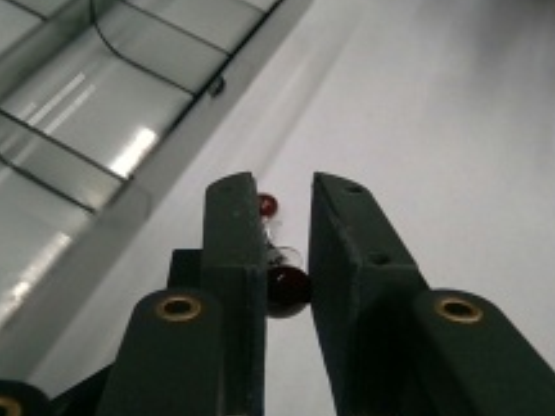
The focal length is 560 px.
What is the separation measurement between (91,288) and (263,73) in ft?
0.35

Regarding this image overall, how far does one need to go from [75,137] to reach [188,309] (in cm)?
12.3

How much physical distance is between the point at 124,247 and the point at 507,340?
11.6 centimetres

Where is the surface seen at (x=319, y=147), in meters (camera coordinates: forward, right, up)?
(0.198, 0.015, 0.021)

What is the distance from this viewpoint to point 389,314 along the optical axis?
74 millimetres

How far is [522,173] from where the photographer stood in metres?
0.22

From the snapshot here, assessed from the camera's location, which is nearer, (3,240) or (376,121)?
(3,240)

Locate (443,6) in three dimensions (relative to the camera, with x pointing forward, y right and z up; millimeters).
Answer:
(263, 77, 94)

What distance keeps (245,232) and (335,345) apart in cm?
2.1

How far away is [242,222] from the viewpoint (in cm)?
8.6

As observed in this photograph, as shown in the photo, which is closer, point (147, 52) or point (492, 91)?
point (147, 52)

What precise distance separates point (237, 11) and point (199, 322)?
185mm

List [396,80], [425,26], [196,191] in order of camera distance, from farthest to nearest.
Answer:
[425,26] > [396,80] > [196,191]

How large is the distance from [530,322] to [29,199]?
15.8 cm

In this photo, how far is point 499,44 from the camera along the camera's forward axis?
10.12 inches

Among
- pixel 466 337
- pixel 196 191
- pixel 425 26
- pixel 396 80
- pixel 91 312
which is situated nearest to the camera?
pixel 466 337

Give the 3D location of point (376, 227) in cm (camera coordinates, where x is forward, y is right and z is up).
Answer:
(8.2, 1.4, -0.3)

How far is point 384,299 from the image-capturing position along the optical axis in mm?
74

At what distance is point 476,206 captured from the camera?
0.661ft

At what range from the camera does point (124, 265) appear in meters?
0.16

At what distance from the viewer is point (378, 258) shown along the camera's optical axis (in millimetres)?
76

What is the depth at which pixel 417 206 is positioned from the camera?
19.5 centimetres

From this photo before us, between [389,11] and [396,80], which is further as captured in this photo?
[389,11]
